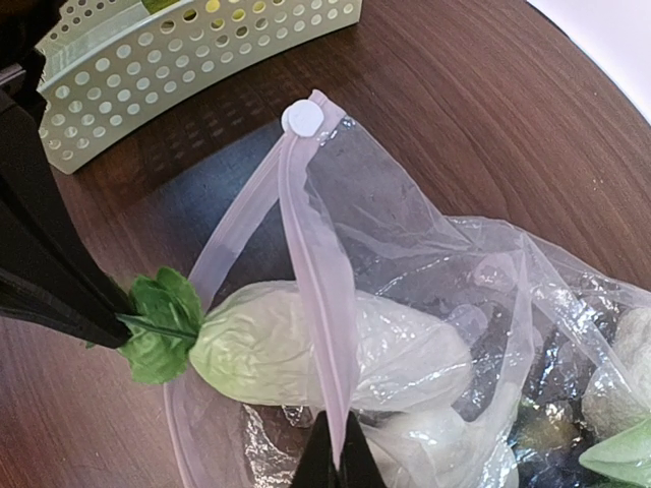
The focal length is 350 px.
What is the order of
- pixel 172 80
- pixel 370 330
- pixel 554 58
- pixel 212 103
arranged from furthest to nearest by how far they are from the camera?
pixel 554 58, pixel 212 103, pixel 172 80, pixel 370 330

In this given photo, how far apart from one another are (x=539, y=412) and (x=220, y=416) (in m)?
0.171

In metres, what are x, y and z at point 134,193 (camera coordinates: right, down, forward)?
(-0.129, -0.032, 0.202)

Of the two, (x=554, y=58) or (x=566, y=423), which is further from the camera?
(x=554, y=58)

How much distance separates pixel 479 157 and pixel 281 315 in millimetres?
175

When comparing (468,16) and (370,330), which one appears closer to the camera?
(370,330)

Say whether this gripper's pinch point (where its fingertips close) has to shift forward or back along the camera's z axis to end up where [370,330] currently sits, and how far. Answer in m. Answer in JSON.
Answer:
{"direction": "forward", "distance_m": 0.021}

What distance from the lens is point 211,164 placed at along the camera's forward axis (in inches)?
8.18

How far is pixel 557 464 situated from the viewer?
13.3 centimetres

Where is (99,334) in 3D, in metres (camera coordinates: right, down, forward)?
(-0.071, 0.029, 0.087)

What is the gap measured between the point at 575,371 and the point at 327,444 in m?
0.158

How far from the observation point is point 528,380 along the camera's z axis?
0.149 metres

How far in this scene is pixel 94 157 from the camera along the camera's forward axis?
0.209 meters

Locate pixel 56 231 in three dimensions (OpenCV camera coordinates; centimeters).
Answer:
(-7.7, -0.3, 7.6)

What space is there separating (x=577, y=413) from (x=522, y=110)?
0.707 feet

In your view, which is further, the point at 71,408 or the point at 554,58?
the point at 554,58

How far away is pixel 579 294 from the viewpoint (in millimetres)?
167

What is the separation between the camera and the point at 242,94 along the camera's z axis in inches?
8.81

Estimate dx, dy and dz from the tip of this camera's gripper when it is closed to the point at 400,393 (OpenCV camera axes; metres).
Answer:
(0.023, 0.000, 0.021)

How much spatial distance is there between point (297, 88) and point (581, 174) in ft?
0.726

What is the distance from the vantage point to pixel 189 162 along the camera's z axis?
0.683ft

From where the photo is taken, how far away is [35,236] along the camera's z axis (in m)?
0.072

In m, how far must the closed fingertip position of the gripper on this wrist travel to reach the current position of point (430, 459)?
0.066

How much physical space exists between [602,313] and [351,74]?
0.763 ft

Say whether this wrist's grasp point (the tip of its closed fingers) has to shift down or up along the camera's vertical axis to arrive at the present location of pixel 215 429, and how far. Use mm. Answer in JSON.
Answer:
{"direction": "down", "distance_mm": 46}

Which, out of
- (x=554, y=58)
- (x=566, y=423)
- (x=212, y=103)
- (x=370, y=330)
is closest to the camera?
(x=370, y=330)

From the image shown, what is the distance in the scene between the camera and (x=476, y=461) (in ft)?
0.414
